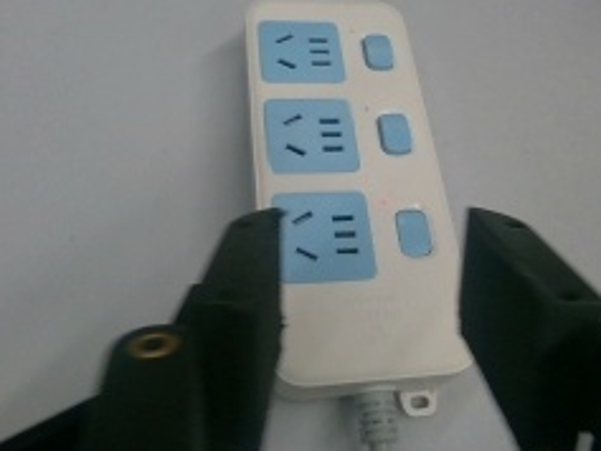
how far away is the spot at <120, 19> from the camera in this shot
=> 27 centimetres.
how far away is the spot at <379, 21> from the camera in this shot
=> 24 centimetres.
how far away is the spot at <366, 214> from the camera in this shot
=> 20 centimetres.
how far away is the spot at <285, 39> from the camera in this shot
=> 23 centimetres.
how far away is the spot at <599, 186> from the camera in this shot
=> 25 centimetres.
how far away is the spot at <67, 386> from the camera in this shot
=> 19 centimetres.
